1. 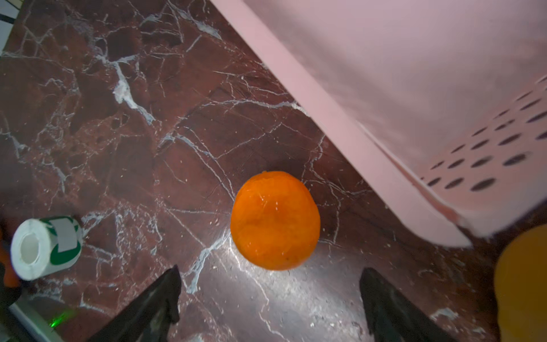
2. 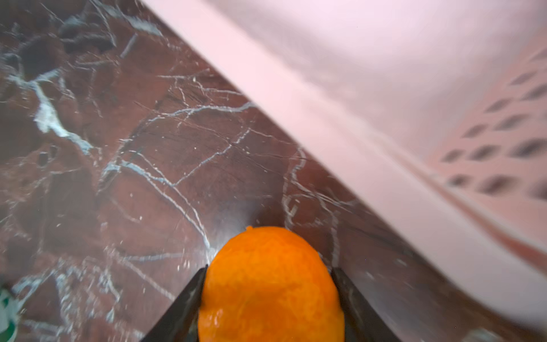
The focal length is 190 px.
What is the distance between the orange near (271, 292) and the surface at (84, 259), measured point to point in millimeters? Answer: ~170 millimetres
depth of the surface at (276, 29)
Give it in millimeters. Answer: ~133 millimetres
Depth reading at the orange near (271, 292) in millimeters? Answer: ~68 millimetres
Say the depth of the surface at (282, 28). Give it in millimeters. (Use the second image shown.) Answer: ~132 millimetres
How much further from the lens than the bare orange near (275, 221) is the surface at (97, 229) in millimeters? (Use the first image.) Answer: ~83 millimetres
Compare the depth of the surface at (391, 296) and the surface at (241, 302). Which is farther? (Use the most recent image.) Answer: the surface at (391, 296)
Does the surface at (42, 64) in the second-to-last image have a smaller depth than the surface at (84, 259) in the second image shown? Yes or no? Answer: no
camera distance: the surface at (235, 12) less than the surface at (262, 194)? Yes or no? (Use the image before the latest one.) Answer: yes
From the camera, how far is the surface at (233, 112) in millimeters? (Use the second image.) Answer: ~137 millimetres
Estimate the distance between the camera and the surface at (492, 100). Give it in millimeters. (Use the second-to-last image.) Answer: ~131 millimetres
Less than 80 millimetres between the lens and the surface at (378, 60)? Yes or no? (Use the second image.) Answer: no
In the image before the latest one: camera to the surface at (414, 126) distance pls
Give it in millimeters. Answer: ~142 millimetres
